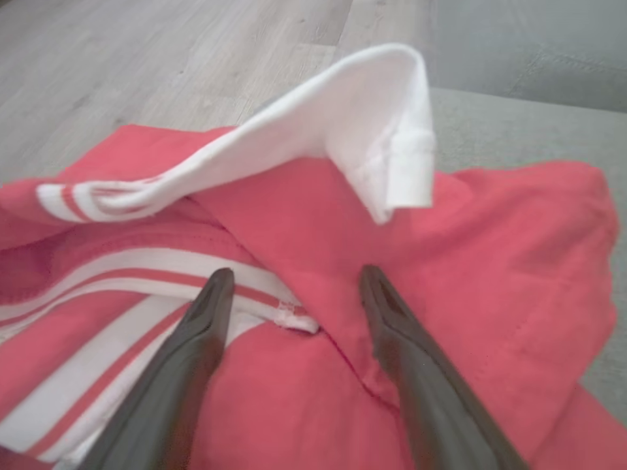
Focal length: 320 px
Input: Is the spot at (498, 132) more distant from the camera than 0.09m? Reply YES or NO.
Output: YES
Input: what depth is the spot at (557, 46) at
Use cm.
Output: 35.0cm
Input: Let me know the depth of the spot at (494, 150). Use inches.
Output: 7.8in
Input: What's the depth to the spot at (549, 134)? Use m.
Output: 0.207m
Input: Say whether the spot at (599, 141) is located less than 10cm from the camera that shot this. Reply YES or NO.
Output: NO
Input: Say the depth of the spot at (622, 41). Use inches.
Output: 13.1in
